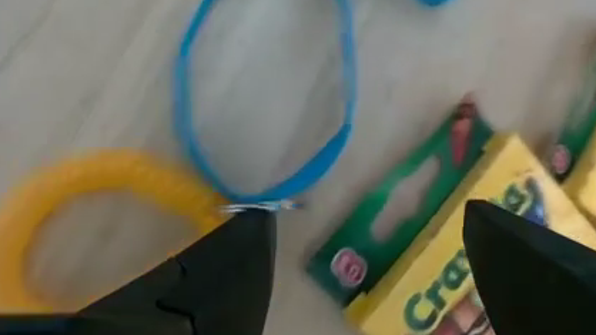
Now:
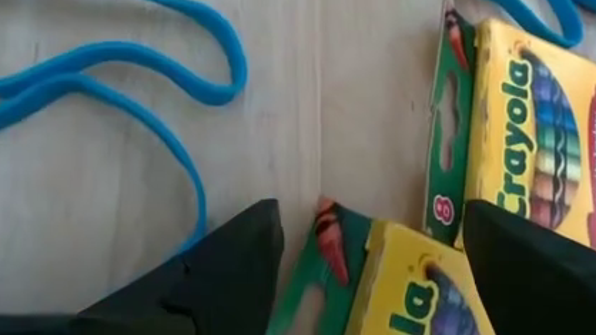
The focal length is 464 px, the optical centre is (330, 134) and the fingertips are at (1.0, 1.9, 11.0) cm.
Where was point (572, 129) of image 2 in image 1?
out of view
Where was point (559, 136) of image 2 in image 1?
out of view
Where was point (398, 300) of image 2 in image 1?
[499, 191]
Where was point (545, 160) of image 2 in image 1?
out of view
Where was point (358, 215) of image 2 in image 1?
[485, 125]
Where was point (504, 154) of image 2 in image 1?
out of view
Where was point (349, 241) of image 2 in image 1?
[473, 138]
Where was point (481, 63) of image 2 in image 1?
out of view
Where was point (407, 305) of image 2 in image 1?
[504, 198]
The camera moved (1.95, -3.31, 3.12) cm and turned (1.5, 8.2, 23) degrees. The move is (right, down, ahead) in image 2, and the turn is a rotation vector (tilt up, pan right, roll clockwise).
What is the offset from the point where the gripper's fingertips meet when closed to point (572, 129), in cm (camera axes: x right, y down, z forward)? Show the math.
Match in image 1: out of view, so can't triangulate
Estimated depth: about 14.0 cm
Right of the camera = (x - centre x) * depth / focal length = (572 - 330) * 14.0 / 464 = 7.3 cm
Down from the camera = (y - centre y) * depth / focal length = (129 - 134) * 14.0 / 464 = -0.2 cm
From the fingertips = (right, down, depth) - fingertips = (7.3, -0.2, 14.0) - (1.0, 1.9, 11.0) = (6.3, -2.1, 3.0) cm
Between the fingers? no
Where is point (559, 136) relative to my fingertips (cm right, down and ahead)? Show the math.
Match in image 1: out of view, so can't triangulate
Estimated depth: about 13.7 cm
Right of the camera = (x - centre x) * depth / focal length = (559 - 330) * 13.7 / 464 = 6.8 cm
Down from the camera = (y - centre y) * depth / focal length = (136 - 134) * 13.7 / 464 = 0.1 cm
From the fingertips = (right, down, depth) - fingertips = (6.8, 0.1, 13.7) - (1.0, 1.9, 11.0) = (5.8, -1.8, 2.7) cm
Between the fingers? no
